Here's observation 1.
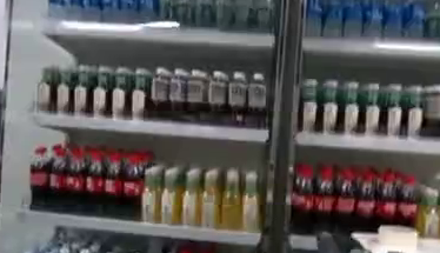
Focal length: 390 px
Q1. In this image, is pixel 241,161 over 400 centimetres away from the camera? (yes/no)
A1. No

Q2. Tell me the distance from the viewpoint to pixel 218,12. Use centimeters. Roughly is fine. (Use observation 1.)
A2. Approximately 147 centimetres

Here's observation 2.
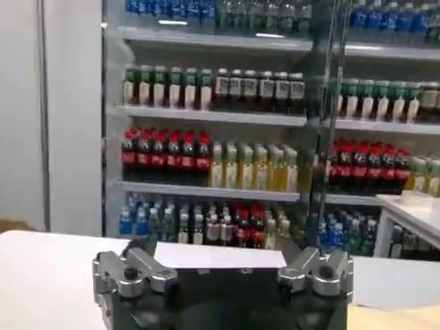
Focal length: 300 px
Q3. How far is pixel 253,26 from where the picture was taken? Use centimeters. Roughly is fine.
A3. Approximately 138 centimetres

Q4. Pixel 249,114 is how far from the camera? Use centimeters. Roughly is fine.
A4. Approximately 137 centimetres

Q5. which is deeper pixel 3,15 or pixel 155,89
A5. Pixel 3,15

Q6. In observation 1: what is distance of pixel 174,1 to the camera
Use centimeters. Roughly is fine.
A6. Approximately 149 centimetres

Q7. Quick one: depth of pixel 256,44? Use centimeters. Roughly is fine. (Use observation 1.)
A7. Approximately 143 centimetres

